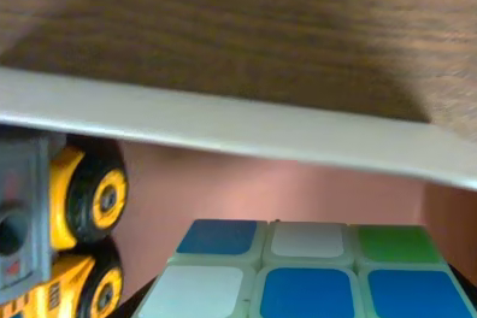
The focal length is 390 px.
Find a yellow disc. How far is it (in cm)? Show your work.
Location: (109, 205)
Edge pixels: (102, 227), (117, 169)
Size in pixels = √((117 - 102)² + (227 - 169)²) = 60 px
Physical size ≈ 2.3 cm
Depth = focal length × physical size / size in pixels = 390 × 2.3 / 60 = 14.9 cm
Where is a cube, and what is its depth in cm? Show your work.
Location: (301, 242)
Edge pixels: (267, 242), (351, 245)
Size in pixels = √((351 - 267)² + (245 - 242)²) = 84 px
Physical size ≈ 1.9 cm
Depth = focal length × physical size / size in pixels = 390 × 1.9 / 84 = 8.8 cm
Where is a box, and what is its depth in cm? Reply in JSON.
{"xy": [146, 125], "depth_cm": 8.5}
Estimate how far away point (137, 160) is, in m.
0.167
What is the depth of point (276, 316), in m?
0.065
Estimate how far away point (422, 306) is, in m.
0.068
